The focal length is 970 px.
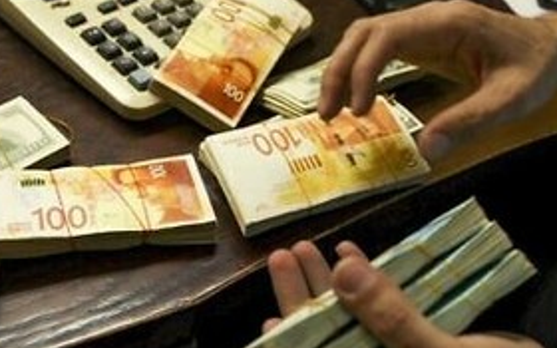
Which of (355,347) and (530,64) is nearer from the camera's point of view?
(355,347)

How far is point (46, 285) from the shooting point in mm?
706

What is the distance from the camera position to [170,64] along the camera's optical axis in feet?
2.77

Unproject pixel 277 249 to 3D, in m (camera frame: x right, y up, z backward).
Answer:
(0.00, -0.06, -0.75)

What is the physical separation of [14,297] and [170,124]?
0.76 feet

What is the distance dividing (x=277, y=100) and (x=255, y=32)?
3.0 inches

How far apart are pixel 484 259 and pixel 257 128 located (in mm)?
217

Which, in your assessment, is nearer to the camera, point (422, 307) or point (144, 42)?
point (422, 307)

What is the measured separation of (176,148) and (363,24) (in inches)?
7.5

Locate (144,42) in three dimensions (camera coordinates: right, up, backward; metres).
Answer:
(-0.12, 0.12, -0.89)

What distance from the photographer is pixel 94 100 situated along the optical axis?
882 mm

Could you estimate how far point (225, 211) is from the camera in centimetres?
78

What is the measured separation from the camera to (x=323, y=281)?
71 centimetres

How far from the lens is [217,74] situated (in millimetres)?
851

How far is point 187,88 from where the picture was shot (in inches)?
32.8

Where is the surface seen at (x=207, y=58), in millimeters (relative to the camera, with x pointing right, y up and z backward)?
(-63, 102, -859)

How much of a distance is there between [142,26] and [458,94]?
30 cm

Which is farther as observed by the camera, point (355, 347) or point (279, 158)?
point (279, 158)

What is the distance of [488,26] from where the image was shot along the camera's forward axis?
83cm

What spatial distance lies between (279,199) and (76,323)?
7.2 inches

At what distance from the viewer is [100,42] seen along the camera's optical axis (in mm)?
889
